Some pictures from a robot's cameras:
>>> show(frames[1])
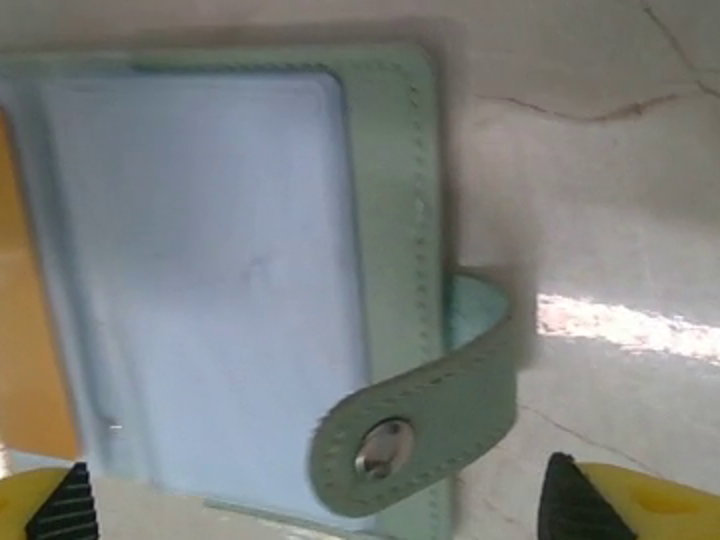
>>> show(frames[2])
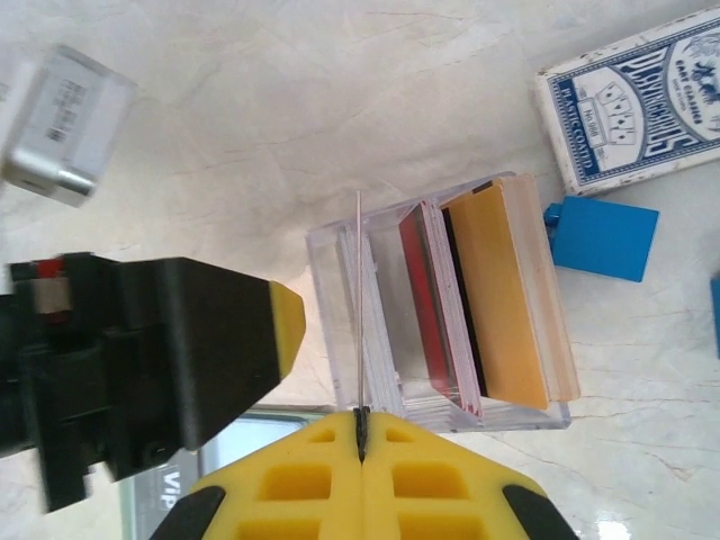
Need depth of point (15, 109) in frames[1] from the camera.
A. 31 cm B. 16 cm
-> B
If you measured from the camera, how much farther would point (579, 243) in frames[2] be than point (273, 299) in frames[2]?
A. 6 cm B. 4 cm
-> B
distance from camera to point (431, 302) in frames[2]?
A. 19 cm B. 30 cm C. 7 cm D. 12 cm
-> A
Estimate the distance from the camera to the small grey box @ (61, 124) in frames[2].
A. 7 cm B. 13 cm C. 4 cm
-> B
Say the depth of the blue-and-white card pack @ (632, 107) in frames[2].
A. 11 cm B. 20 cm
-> B
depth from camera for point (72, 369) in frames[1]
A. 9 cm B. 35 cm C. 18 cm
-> C
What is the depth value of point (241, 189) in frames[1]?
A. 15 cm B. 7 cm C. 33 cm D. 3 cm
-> A
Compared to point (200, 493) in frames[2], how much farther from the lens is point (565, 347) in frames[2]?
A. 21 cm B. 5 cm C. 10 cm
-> C
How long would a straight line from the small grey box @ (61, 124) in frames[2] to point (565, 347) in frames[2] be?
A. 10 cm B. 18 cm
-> B
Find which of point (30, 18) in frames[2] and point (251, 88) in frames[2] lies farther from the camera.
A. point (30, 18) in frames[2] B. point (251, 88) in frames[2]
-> A
